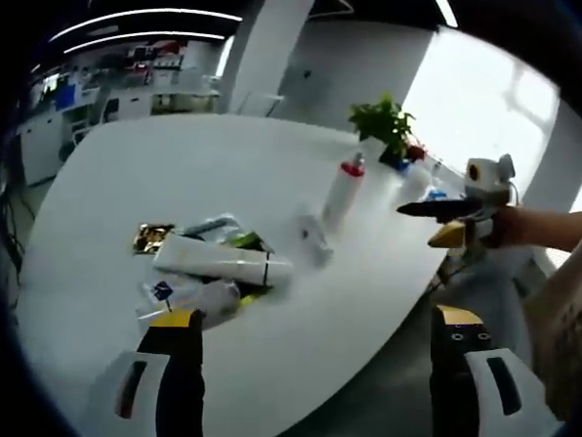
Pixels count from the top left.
> Could you figure out which of the long white tube at [223, 264] and pixel [193, 233] is farther away?
pixel [193, 233]
> How far back from the lens is the potted green plant at [386, 131]? A rough figure will do.
894 mm
> depth of the red collar at [352, 168]
A rough figure will do.
345 mm
> distance camera the white table at [173, 169]
A rough figure will do.
436 mm
> what is distance between the white table at [173, 169] and the red collar at [352, 168]
A rough figure will do.
407 mm
> Depth to pixel [432, 113], please. A rough figure will do.
1734 mm
> What depth would a depth sensor at the camera report for pixel [316, 91]? A rough figure will do.
2744 mm
